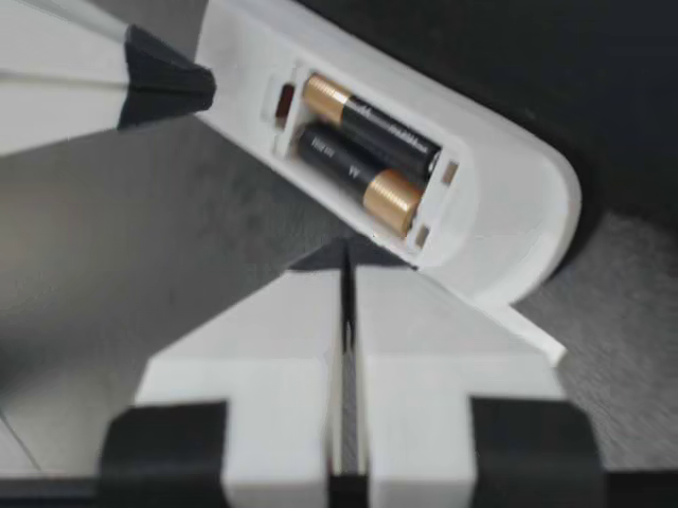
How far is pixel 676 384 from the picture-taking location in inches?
6.68

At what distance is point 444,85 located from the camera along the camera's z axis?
0.195 meters

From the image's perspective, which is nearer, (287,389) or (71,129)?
(287,389)

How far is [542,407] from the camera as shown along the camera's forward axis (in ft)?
0.200

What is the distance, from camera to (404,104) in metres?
0.176

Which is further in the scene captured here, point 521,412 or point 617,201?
point 617,201

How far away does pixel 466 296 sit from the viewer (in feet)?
0.612

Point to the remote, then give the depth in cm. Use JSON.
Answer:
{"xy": [509, 201], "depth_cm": 16.7}

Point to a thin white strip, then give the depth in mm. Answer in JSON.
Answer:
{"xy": [531, 328], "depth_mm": 193}

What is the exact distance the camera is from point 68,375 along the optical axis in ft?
1.325

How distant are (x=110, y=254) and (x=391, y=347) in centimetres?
29.9

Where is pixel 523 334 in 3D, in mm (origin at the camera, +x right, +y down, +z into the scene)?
(54, 21, 195)

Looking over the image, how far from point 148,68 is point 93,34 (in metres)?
0.020

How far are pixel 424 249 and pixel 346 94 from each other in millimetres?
49

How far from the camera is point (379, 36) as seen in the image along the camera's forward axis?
0.676ft

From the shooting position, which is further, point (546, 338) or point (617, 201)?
point (546, 338)

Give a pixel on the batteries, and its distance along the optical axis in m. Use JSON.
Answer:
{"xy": [363, 153], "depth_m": 0.196}

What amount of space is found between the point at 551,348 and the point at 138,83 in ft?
0.450

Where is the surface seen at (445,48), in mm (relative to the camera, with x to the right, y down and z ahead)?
(31, -62, 192)

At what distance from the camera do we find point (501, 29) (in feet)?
0.589
